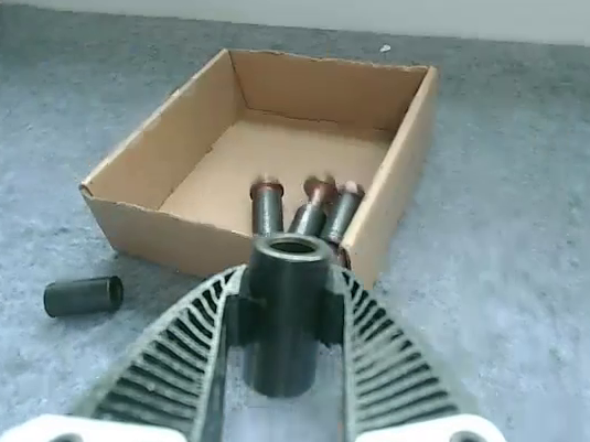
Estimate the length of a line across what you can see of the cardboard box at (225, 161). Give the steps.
True size: about 17.1 cm
Edges: (114, 151), (414, 180)
Apparent size = sqrt((414 - 114)^2 + (180 - 151)^2) = 301 px
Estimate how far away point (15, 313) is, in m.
0.266
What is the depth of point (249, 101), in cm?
37.7
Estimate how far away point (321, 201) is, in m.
0.282
